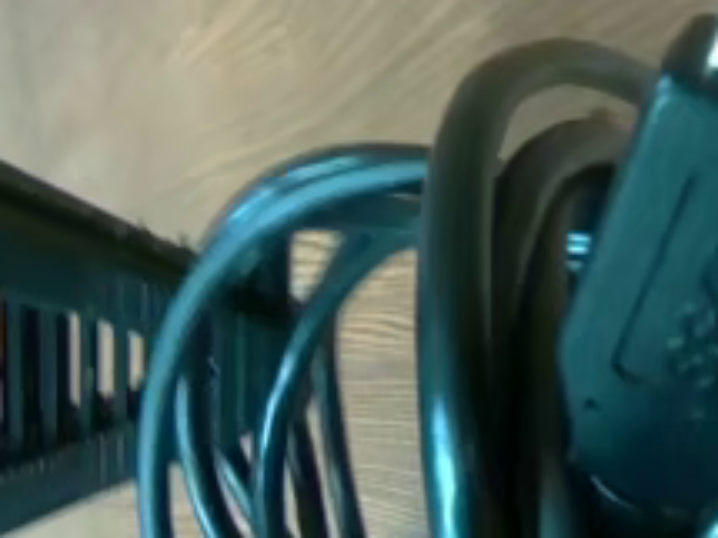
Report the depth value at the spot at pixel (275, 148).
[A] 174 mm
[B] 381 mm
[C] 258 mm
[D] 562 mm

[D]

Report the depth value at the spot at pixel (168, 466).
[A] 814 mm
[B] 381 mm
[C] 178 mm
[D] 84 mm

[C]

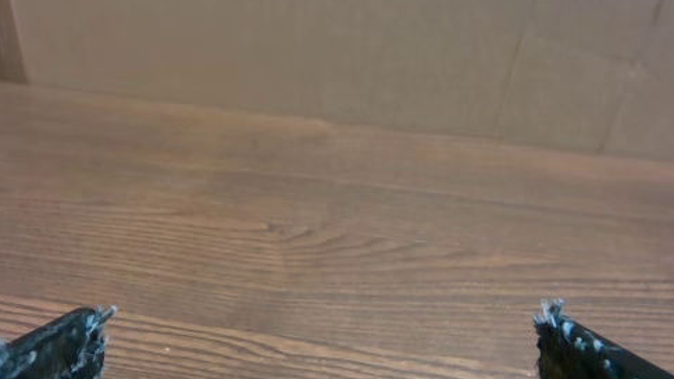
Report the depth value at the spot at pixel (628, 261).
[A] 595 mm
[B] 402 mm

[B]

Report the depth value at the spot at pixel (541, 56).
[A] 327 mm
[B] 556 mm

[B]

